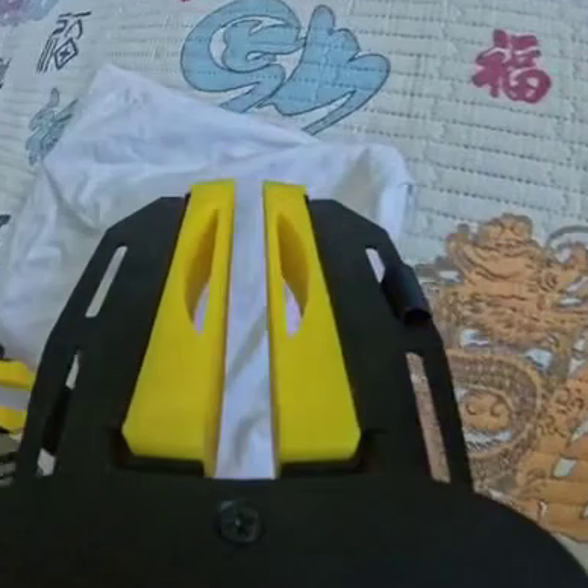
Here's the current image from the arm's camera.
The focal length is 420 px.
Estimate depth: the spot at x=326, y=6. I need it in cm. 21.8cm
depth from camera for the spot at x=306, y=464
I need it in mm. 66mm
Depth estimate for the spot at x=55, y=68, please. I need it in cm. 29.5cm
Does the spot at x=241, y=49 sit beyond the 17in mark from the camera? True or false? False
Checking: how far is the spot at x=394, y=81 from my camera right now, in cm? 20.7cm
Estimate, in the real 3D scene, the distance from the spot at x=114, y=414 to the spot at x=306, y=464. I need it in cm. 3.2cm
